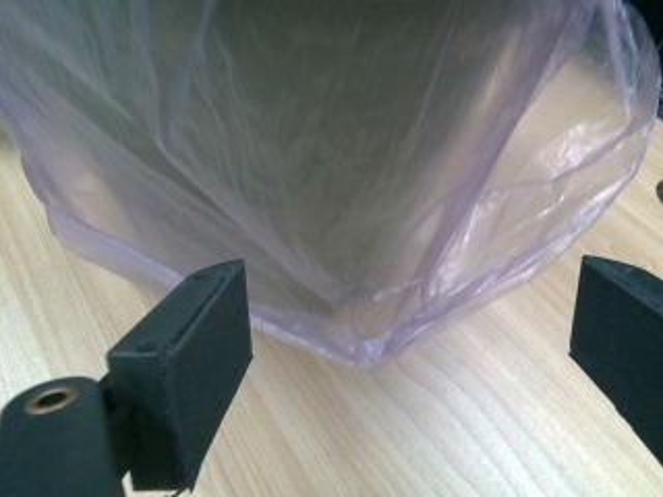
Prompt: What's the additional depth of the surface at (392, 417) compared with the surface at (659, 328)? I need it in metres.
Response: ~0.158 m

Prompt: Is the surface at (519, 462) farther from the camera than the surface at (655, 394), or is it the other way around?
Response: the surface at (519, 462)

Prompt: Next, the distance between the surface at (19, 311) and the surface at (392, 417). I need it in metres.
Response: ~0.200 m

